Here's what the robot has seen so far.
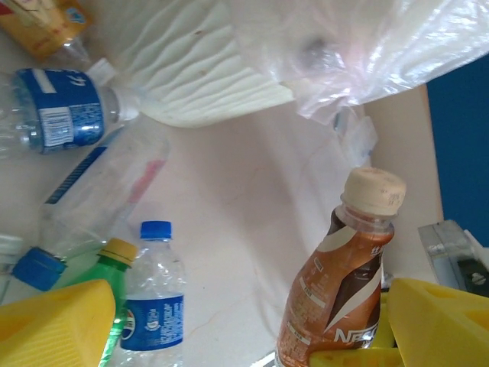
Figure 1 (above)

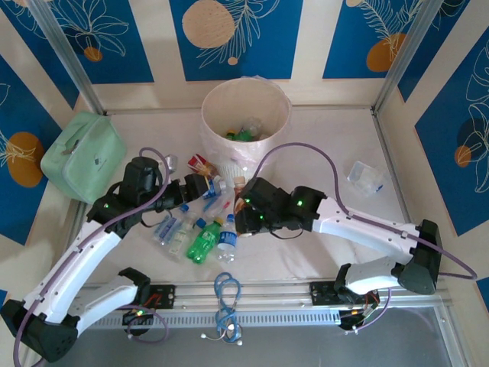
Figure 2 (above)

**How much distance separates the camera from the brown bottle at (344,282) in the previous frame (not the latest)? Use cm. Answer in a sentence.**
The camera is 17.9 cm from the brown bottle at (344,282) in the previous frame (not the latest).

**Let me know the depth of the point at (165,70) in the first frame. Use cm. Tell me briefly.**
About 24.8 cm from the camera.

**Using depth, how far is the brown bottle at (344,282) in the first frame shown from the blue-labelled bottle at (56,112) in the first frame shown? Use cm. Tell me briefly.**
Somewhere around 23.0 cm.

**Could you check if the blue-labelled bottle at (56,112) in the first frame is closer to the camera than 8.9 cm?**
no

